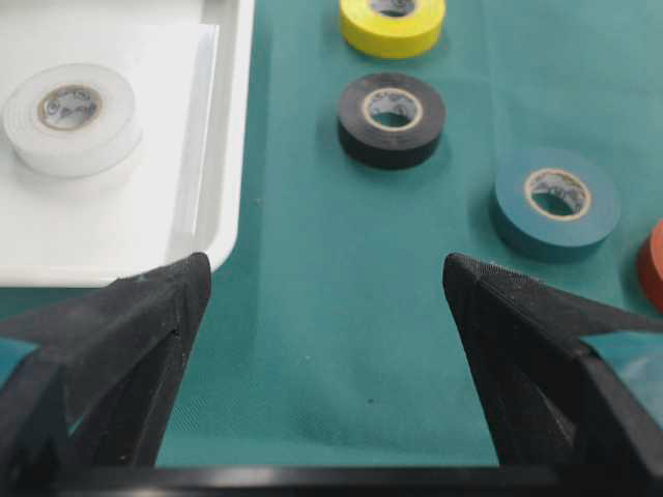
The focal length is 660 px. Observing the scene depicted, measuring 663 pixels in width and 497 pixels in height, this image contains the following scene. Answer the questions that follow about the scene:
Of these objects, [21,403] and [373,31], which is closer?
[21,403]

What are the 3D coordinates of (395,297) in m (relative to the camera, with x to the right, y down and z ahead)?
(0.036, 0.027, 0.357)

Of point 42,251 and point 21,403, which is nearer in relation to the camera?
point 21,403

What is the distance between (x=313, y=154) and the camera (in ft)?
1.348

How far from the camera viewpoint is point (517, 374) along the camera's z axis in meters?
0.136

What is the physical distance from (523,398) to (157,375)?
0.074 meters

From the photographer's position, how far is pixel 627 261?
0.377 metres

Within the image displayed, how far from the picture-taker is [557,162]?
39.3cm

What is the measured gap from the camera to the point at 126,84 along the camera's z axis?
1.348 feet

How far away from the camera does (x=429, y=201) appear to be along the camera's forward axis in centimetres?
39.5

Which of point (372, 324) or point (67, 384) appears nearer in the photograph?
point (67, 384)

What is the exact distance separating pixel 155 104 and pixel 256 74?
7.0cm

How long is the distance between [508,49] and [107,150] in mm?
284

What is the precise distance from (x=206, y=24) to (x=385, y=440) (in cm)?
32.4

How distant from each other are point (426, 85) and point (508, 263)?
0.423ft

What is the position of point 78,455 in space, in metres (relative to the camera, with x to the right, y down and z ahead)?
(-0.036, 0.030, 0.096)

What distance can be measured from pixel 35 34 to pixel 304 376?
0.318 meters

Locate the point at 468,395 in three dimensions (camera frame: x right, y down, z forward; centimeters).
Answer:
(6.9, 7.2, 32.8)

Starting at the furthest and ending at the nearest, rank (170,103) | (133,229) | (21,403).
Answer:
1. (170,103)
2. (133,229)
3. (21,403)

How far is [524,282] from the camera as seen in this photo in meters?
0.137

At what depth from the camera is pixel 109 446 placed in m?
0.125

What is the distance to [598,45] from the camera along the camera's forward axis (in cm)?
48.2

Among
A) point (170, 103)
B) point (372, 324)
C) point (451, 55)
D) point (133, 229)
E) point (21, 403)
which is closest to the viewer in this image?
point (21, 403)
